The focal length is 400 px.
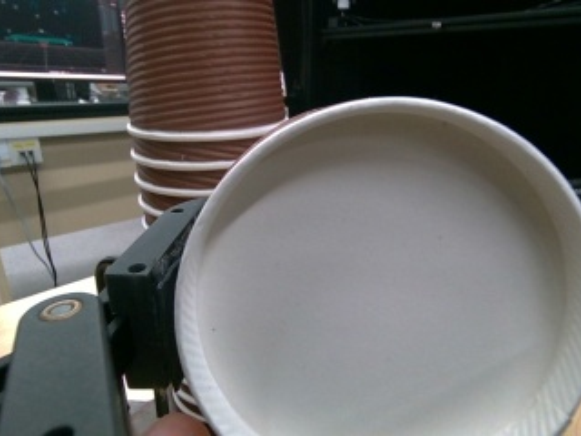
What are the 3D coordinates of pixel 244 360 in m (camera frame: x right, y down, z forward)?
(-0.009, 0.029, 0.082)

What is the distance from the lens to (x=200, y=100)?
18.6 cm

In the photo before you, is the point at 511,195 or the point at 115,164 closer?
the point at 511,195

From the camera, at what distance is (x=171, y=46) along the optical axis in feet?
0.59

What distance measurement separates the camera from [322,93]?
152.3 centimetres

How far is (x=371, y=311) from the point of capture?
0.265ft

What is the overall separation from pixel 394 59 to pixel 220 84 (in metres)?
1.26

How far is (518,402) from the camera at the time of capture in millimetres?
76

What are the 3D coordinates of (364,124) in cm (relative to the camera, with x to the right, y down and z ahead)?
(1.5, -1.9, 7.9)

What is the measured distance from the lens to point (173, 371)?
8.4cm

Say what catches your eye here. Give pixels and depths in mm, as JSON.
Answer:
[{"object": "monitor", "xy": [19, 35], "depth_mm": 1508}]

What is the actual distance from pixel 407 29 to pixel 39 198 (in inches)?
52.10

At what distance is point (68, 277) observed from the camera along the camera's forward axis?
1.77 meters

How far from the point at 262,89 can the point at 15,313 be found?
0.37 m

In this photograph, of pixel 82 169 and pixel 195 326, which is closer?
pixel 195 326

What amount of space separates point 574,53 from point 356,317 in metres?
1.20

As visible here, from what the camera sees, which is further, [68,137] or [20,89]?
[20,89]

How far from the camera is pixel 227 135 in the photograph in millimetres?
190
